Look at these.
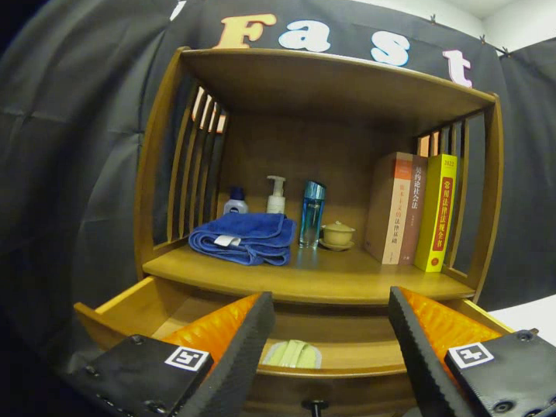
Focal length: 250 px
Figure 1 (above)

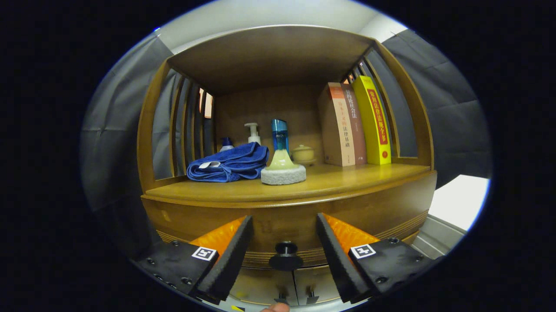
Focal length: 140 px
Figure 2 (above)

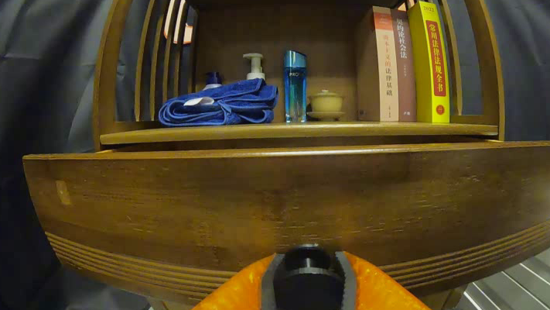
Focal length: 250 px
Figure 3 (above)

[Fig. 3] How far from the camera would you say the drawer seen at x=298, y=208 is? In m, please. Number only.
0.160

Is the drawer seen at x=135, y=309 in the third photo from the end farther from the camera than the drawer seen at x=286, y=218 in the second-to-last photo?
yes

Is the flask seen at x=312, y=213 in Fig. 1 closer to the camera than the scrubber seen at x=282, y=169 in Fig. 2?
no

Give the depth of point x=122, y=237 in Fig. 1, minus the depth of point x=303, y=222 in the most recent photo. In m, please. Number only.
0.807

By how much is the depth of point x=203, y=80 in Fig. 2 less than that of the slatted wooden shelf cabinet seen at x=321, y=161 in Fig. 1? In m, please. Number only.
0.310

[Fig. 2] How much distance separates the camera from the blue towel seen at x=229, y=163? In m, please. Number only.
0.297

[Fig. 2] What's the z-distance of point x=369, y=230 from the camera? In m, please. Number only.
0.160

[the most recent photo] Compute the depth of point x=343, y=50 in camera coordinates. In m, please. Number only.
0.610

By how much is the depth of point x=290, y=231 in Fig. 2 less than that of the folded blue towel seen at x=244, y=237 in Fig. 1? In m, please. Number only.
0.325

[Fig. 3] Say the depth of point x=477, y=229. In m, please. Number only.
0.150

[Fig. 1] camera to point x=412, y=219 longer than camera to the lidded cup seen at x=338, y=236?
no

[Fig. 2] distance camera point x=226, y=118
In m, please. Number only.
0.540

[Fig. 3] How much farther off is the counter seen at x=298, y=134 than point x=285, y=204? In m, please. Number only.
0.115

